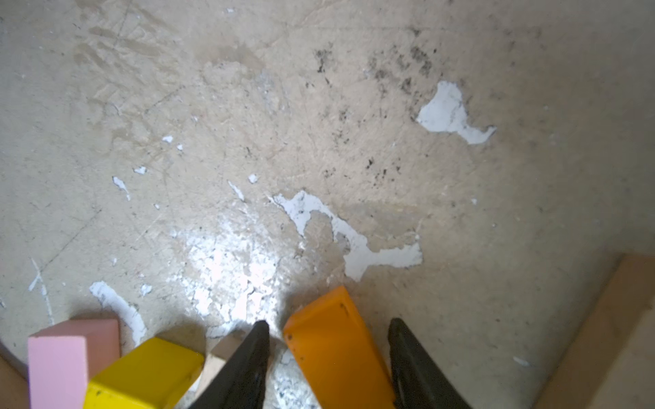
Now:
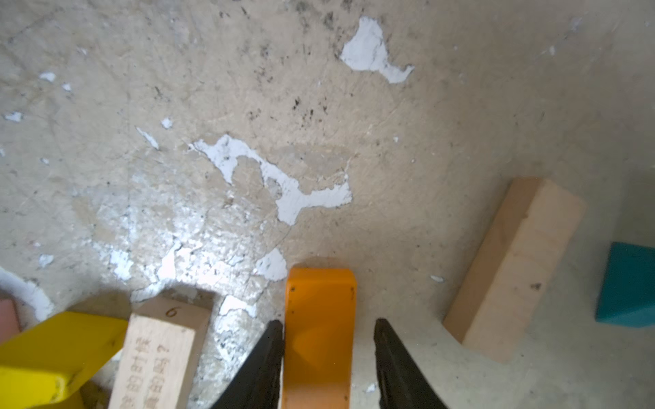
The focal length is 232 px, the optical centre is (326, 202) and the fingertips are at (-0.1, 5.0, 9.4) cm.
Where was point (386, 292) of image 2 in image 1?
[457, 367]
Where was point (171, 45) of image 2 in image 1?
[262, 112]
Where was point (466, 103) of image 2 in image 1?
[560, 166]
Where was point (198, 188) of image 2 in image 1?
[273, 238]
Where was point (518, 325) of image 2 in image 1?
out of view
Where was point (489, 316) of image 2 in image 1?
out of view
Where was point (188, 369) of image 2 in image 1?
out of view
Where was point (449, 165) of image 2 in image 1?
[538, 233]
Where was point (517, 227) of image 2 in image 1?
[637, 319]
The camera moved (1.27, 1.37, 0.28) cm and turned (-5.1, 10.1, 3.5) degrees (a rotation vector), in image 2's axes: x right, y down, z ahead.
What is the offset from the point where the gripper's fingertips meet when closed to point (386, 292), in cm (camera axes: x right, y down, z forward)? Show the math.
Match in image 1: (457, 367)
Lens distortion: small, but non-square pixels can throw off triangulation
Depth: about 10.9 cm
Right of the camera: about 2.8 cm
Down from the camera: about 3.9 cm
Offset = (right, down, depth) - fingertips = (2.8, 3.9, 10.9) - (-0.1, 5.0, 9.4) = (2.9, -1.1, 1.5) cm
Between the fingers? no
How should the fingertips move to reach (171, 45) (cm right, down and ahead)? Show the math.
Match in image 1: (262, 112)
Lens distortion: small
Without the rotation = (262, 112) rotated by (5.1, -10.1, -3.5) degrees = (205, 86)
Shift in y = 86 - 45 = 41 px
Pixels from centre = 86 - 202 = -116 px
Depth = (focal length * move down - pixels from centre * move ahead) / shift = (232 * 1.37 - (-116) * 0.28) / 41 = (317.84 - (-32.48)) / 41 = 350.32 / 41 = 8.5 cm
Right of the camera: about -5.8 cm
Down from the camera: about -5.4 cm
Offset = (right, down, depth) - fingertips = (-5.8, -5.4, 8.5) - (-0.1, 5.0, 9.4) = (-5.7, -10.4, -0.9) cm
Between the fingers? no
